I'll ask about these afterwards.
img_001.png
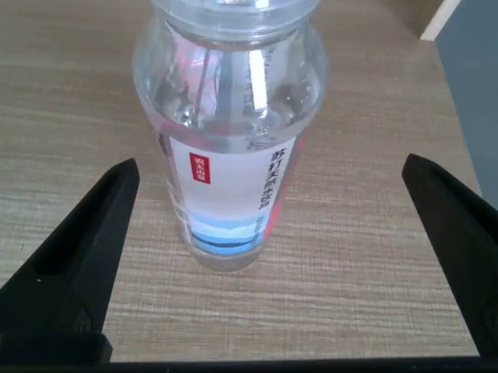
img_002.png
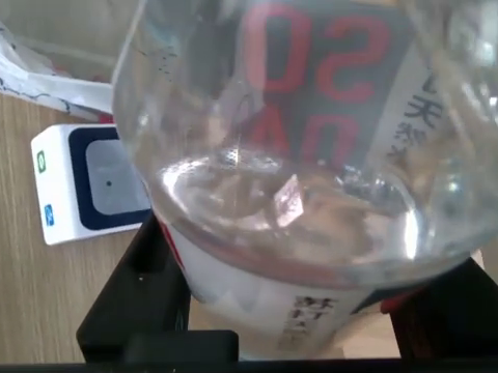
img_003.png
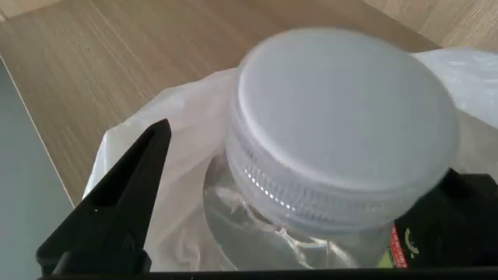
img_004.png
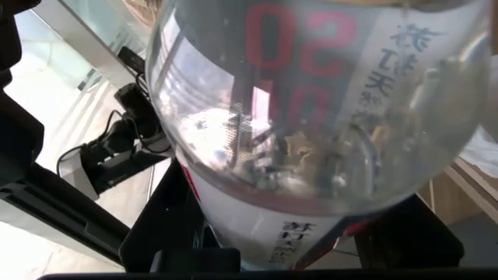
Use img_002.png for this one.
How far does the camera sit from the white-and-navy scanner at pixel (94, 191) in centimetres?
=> 27.6
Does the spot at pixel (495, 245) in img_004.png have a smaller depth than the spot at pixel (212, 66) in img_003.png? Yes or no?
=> no
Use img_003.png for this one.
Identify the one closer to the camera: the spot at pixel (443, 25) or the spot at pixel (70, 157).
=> spot at pixel (70, 157)
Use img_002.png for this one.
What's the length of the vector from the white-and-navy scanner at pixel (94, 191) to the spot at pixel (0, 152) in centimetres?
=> 9.2
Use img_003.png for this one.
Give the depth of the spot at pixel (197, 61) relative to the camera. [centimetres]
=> 32.3
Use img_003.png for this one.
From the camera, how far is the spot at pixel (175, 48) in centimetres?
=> 33.6
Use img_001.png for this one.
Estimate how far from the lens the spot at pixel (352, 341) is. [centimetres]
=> 20.7
